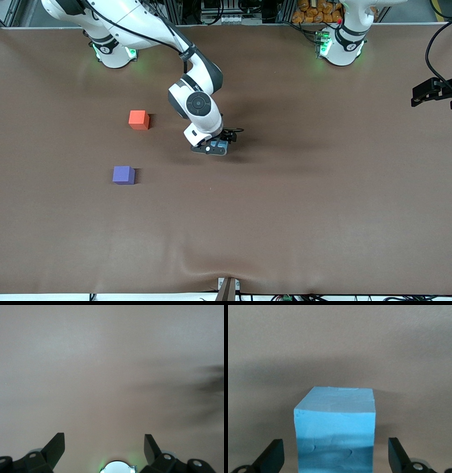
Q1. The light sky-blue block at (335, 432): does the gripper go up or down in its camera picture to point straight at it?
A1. up

